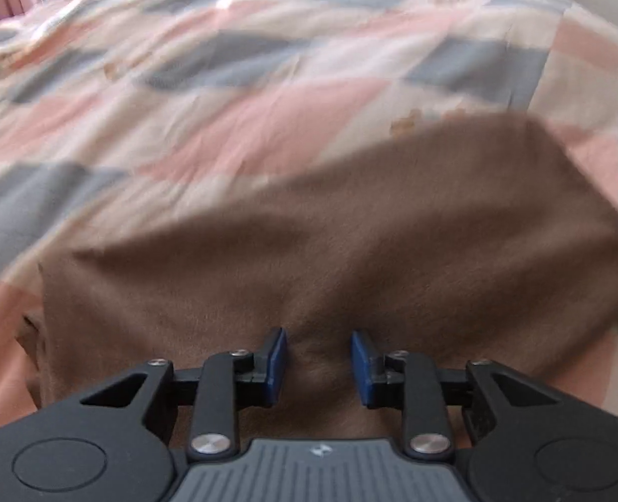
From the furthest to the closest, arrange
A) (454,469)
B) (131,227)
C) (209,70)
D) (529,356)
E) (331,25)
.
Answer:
(331,25), (209,70), (131,227), (529,356), (454,469)

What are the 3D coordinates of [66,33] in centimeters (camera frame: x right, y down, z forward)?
(-41.9, -36.8, 45.8)

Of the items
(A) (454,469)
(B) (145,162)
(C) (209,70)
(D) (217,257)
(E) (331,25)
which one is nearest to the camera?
(A) (454,469)

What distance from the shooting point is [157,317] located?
168 mm

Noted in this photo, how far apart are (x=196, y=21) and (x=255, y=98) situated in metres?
0.226

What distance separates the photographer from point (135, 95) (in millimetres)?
331

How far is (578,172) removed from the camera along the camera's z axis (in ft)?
0.707

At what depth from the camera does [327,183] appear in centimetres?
21.1

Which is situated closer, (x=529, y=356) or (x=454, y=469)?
(x=454, y=469)

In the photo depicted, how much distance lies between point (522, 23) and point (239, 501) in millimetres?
568

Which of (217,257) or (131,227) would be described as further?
(131,227)

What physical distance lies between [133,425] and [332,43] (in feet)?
1.390

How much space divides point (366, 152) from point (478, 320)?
0.121 metres

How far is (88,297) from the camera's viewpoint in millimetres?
174

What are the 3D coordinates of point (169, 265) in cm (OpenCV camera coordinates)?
(-7.4, 0.8, 18.8)

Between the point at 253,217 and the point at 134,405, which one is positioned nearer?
the point at 134,405

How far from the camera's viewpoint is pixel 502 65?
0.338 m

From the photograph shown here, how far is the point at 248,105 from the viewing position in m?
0.316

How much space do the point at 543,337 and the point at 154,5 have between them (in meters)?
0.681

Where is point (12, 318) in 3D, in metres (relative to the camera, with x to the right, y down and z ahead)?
(-0.199, 0.046, 0.189)

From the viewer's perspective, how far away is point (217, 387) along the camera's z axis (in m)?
0.081

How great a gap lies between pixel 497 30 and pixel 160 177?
0.432 m

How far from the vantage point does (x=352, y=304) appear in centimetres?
16.8
